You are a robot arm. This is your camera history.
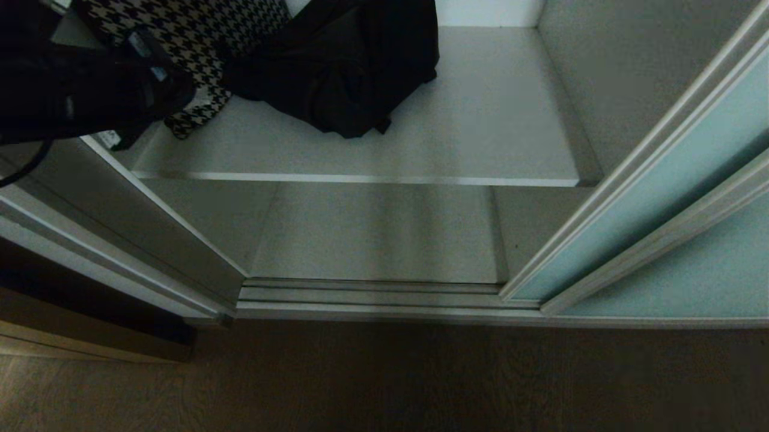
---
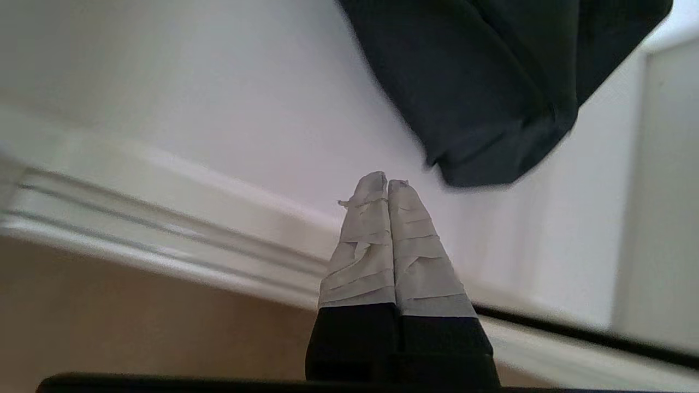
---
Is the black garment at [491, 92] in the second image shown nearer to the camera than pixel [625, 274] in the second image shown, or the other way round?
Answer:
I'd say the black garment at [491, 92] in the second image shown.
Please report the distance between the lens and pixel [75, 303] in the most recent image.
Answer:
Maybe 57.8 centimeters.
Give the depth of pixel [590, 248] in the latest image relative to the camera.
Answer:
Estimated at 48.6 centimeters.
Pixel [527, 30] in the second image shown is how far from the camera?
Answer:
Depth: 24.3 centimeters.
